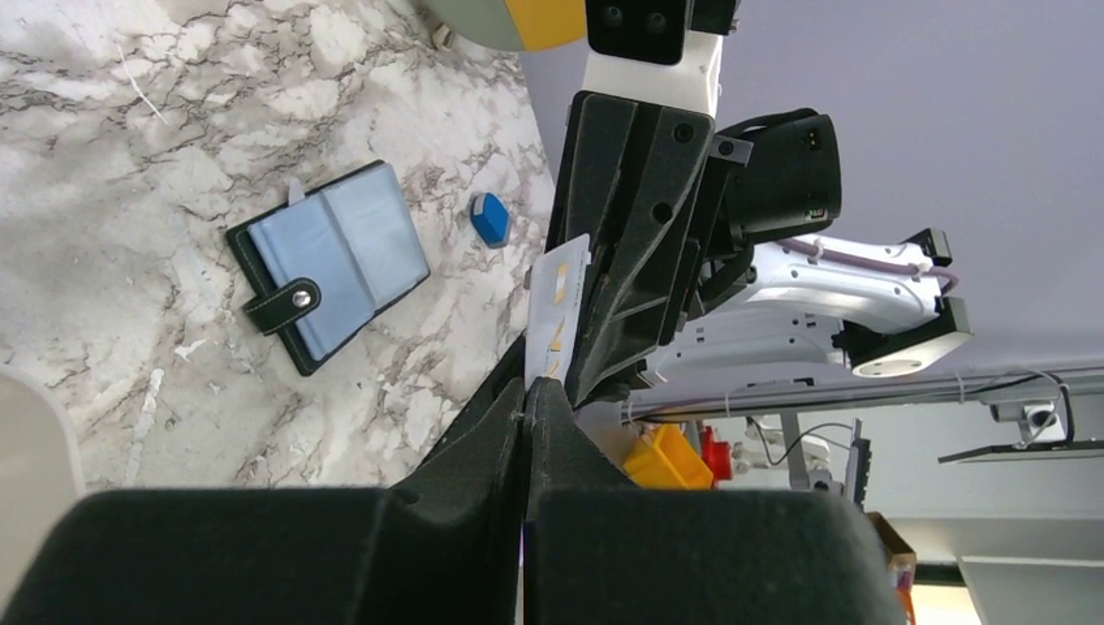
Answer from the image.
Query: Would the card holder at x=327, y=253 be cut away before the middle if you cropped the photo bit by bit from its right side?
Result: no
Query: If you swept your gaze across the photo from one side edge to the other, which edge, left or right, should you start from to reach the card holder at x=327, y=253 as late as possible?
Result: right
